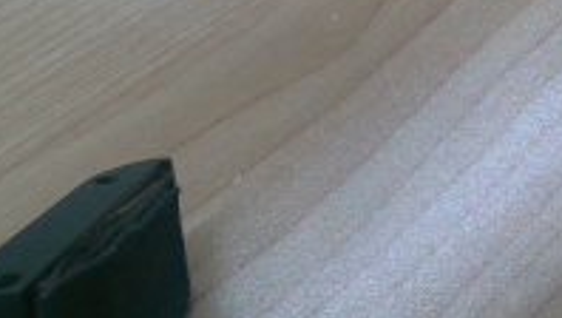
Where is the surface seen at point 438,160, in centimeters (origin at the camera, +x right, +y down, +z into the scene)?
(2.9, 0.0, 11.1)

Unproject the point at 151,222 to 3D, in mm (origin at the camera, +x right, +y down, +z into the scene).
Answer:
(-16, 9, 85)

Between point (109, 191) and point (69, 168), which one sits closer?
point (109, 191)

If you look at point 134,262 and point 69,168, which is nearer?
point 134,262

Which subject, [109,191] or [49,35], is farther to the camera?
[49,35]

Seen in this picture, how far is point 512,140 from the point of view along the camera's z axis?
4.34 inches

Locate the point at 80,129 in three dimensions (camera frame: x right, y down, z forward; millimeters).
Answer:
(-36, -5, 124)

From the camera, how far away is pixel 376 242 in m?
0.10

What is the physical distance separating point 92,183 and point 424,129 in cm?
5.8

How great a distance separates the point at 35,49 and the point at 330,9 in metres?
0.06

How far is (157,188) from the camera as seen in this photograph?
89 mm

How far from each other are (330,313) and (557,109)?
0.06 m

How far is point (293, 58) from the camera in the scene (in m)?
0.12

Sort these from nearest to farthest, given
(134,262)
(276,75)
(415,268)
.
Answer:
(134,262)
(415,268)
(276,75)

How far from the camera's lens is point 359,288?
0.10 metres

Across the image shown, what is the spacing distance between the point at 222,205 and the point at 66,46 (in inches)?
1.90

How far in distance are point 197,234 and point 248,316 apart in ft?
0.06

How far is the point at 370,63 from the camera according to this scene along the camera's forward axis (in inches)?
4.81

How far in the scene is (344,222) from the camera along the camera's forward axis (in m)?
0.11

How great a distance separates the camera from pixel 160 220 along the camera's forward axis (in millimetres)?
87

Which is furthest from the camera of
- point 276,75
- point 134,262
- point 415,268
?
point 276,75

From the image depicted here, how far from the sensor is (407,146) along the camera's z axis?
4.44 inches
